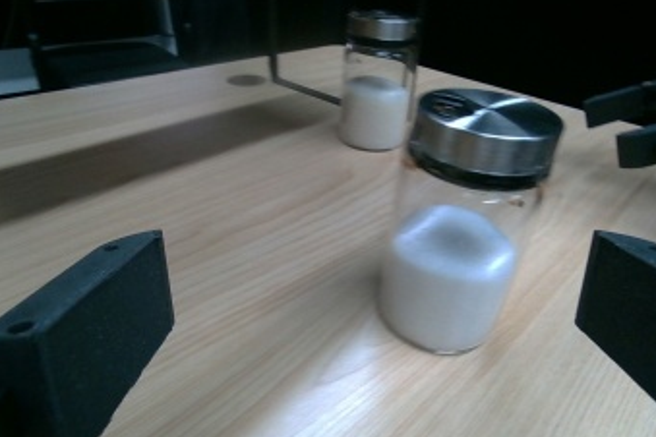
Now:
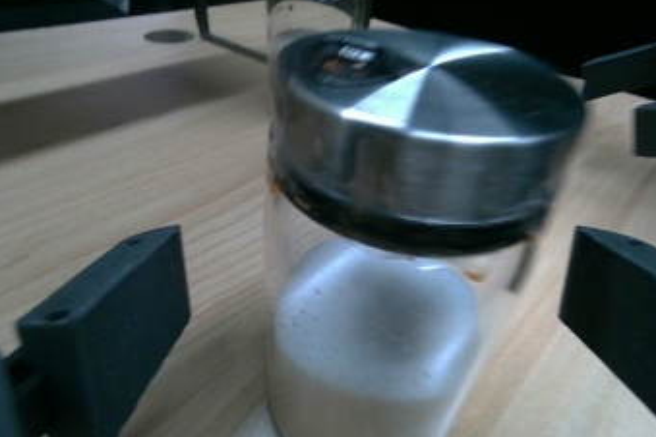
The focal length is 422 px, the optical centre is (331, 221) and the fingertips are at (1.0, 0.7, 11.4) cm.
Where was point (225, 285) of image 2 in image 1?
[335, 251]
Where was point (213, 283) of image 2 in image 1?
[327, 250]
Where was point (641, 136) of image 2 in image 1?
[621, 153]
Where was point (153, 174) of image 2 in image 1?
[266, 181]
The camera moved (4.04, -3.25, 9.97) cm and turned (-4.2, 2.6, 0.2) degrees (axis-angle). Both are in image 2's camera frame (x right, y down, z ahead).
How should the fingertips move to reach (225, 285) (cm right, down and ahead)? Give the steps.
Match in image 1: (335, 251)
Lens distortion: small
Corrected for the turn = (335, 251) rotated by (4.2, -2.6, -0.2) degrees = (316, 220)
Parallax in x = 316 − 225 = 91 px
Pixels from centre = 316 − 331 = -15 px
Depth = (focal length × move right − pixels from centre × move ahead) / parallax = (422 × 4.04 − (-15) × 9.97) / 91 = (1704.88 − (-149.55)) / 91 = 1854.43 / 91 = 20.4 cm
Right of the camera = (x − centre x) × depth / focal length = (225 − 331) × 20.4 / 422 = -5.1 cm
Down from the camera = (y − centre y) × depth / focal length = (285 − 221) × 20.4 / 422 = 3.1 cm
Offset = (right, down, depth) − fingertips = (-5.1, 3.1, 20.4) − (1.0, 0.7, 11.4) = (-6.1, 2.4, 9.0) cm
Is that point where the fingertips would close? no
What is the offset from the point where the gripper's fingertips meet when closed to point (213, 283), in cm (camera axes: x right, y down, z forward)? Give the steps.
Match in image 1: (327, 250)
Lens distortion: small
Corrected for the turn = (327, 250) rotated by (4.2, -2.6, -0.2) degrees = (308, 219)
Parallax in x = 308 − 213 = 95 px
Pixels from centre = 308 − 331 = -23 px
Depth = (focal length × move right − pixels from centre × move ahead) / parallax = (422 × 4.04 − (-23) × 9.97) / 95 = (1704.88 − (-229.31)) / 95 = 1934.19 / 95 = 20.4 cm
Right of the camera = (x − centre x) × depth / focal length = (213 − 331) × 20.4 / 422 = -5.7 cm
Down from the camera = (y − centre y) × depth / focal length = (283 − 221) × 20.4 / 422 = 3.0 cm
Offset = (right, down, depth) − fingertips = (-5.7, 3.0, 20.4) − (1.0, 0.7, 11.4) = (-6.7, 2.3, 9.0) cm
Is that point where the fingertips would close? no
